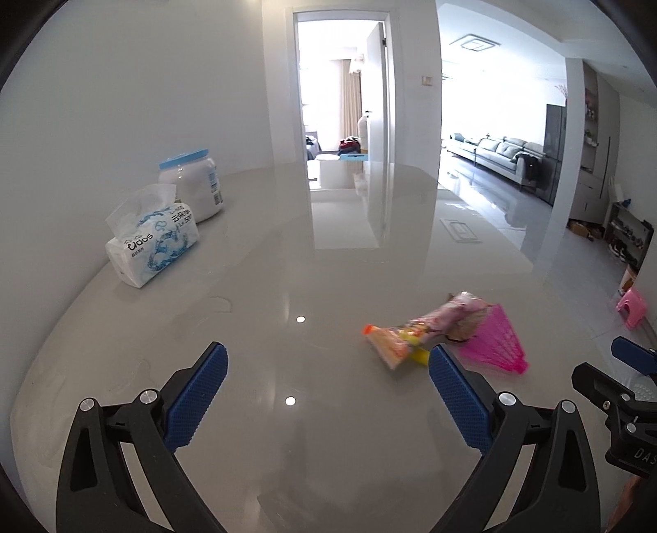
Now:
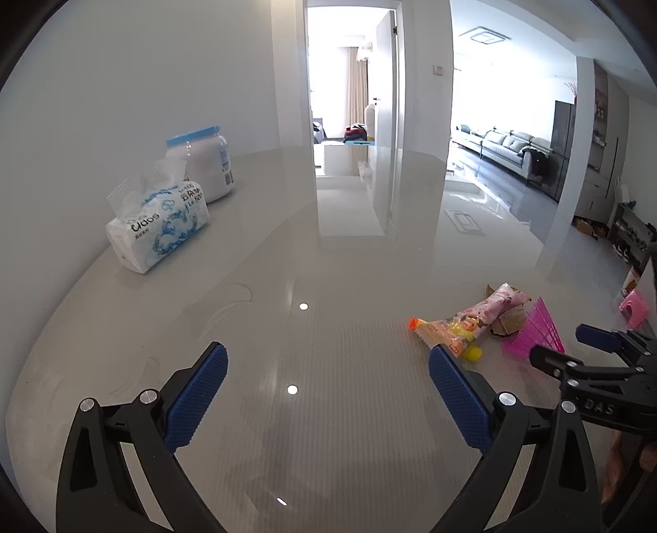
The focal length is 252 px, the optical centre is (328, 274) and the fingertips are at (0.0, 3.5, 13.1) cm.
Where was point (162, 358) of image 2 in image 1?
[153, 363]
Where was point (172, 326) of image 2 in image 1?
[163, 335]
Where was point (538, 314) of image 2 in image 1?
[491, 320]
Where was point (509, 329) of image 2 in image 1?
[466, 335]
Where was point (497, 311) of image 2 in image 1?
[448, 318]
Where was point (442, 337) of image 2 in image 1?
[389, 341]
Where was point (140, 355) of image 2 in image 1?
[135, 361]
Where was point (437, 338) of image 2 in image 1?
[384, 342]
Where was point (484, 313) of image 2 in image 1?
[433, 320]
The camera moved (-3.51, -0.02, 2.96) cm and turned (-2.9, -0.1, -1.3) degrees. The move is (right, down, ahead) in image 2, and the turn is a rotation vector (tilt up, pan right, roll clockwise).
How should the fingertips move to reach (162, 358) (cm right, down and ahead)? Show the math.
Match in image 1: (153, 363)
Lens distortion: too large to triangulate
Depth by eye ≈ 18.9 cm
Right of the camera ≈ -15.6 cm
Down from the camera ≈ 7.9 cm
From the fingertips = (right, down, depth) - fingertips = (-15.6, 7.9, 18.9) - (0.0, 3.5, 13.1) = (-15.6, 4.4, 5.8) cm
Between the fingers? no
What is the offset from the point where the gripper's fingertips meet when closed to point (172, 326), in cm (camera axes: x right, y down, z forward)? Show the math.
Match in image 1: (163, 335)
Lens distortion: too large to triangulate
Depth by eye ≈ 22.0 cm
Right of the camera ≈ -16.1 cm
Down from the camera ≈ 5.4 cm
From the fingertips = (right, down, depth) - fingertips = (-16.1, 5.4, 22.0) - (0.0, 3.5, 13.1) = (-16.1, 1.9, 8.9) cm
Between the fingers? no
